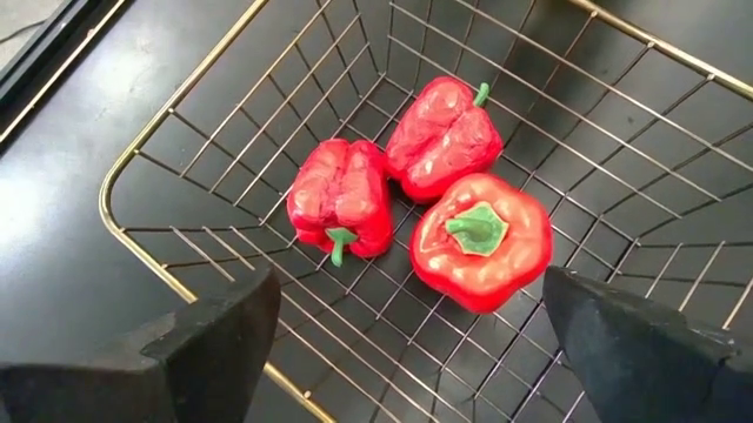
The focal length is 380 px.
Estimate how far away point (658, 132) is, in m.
0.286
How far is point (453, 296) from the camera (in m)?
0.209
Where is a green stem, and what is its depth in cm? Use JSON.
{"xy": [479, 101], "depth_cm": 24.2}
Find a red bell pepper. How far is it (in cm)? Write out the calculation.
Location: (338, 199)
Opposite edges: (287, 209), (387, 195)
Apparent size = sqrt((387 - 287)**2 + (209 - 195)**2) = 101 px
Actual size ~ 6.3 cm
Distance from the camera = focal length * actual size / apparent size = 380 * 6.3 / 101 = 23.7 cm
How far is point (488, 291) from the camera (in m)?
0.198
